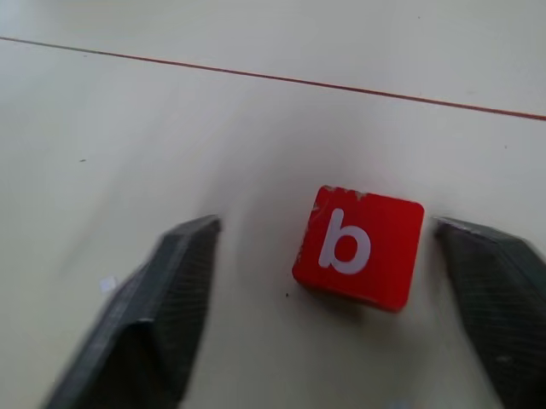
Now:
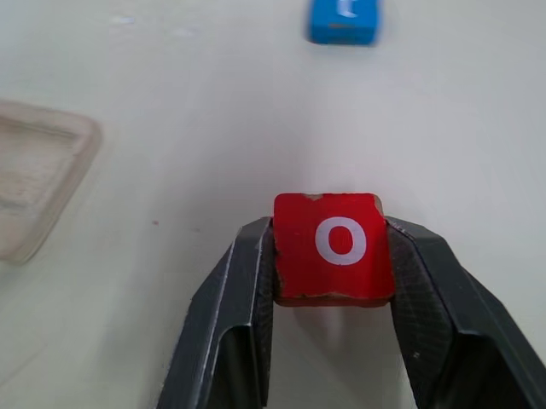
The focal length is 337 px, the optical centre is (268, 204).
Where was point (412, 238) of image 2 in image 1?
on the gripper
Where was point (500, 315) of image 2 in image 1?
on the gripper
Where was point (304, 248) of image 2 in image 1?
moved
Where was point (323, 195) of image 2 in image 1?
moved
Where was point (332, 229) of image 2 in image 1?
moved
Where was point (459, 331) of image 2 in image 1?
on the gripper
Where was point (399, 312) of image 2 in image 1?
on the gripper
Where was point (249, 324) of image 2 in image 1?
on the gripper
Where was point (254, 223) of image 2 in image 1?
moved
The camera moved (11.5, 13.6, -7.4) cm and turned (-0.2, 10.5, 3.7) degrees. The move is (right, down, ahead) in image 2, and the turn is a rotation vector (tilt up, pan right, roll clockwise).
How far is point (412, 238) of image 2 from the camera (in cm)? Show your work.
Same point in image 1: it moves with the camera, so can't triangulate
Estimated depth ≈ 7.9 cm
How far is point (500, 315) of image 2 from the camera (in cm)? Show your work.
Same point in image 1: it moves with the camera, so can't triangulate
Estimated depth ≈ 6.1 cm
